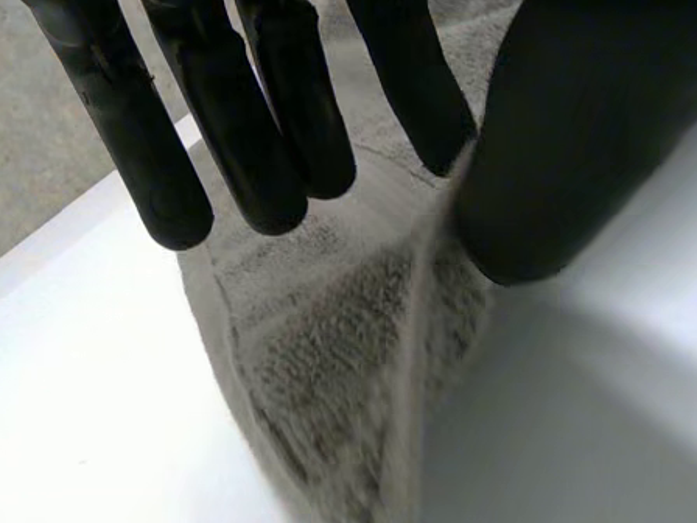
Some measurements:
distance from the surface at column 615, row 386 to the surface at column 19, row 447: 10.7in
the surface at column 108, row 268 z-depth: 16.3in
front-most of the surface at column 615, row 386, the surface at column 91, row 248: the surface at column 615, row 386
